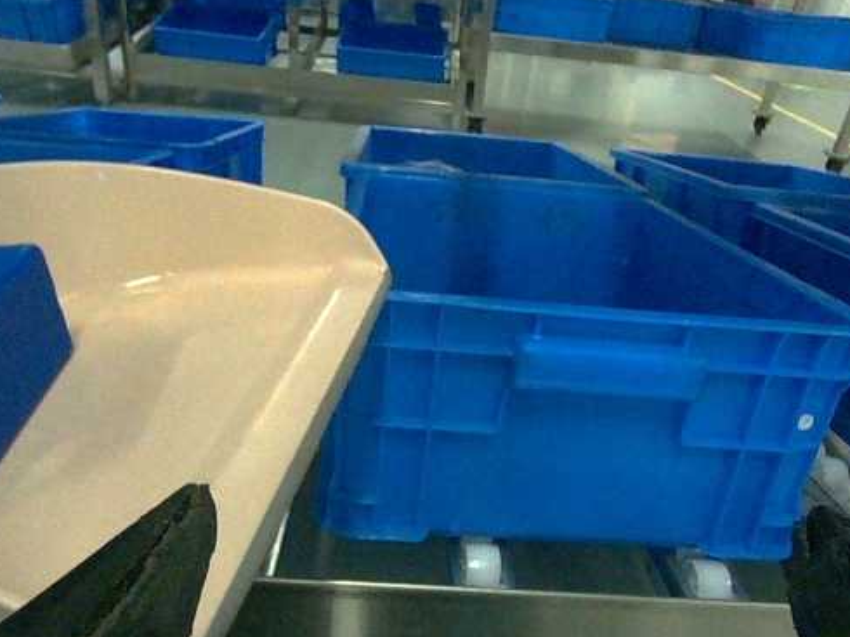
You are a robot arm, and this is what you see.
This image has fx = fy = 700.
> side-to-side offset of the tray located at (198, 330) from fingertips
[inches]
4.2in left
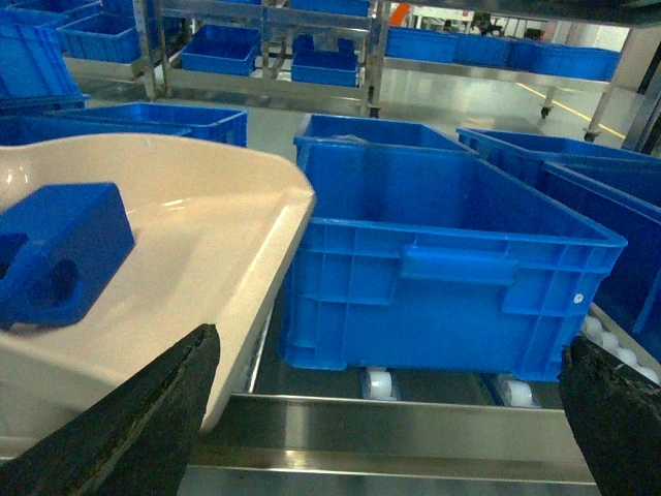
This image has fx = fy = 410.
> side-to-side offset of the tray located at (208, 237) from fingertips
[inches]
4.2in left
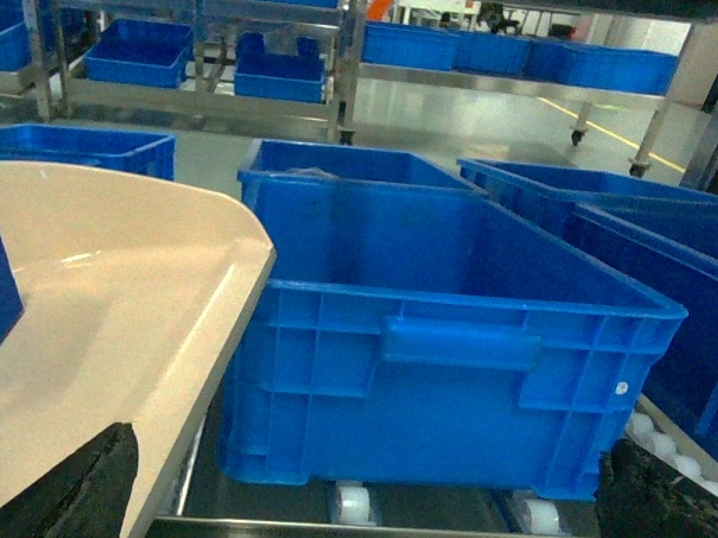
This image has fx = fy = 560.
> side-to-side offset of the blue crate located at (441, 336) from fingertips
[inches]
3.2in right
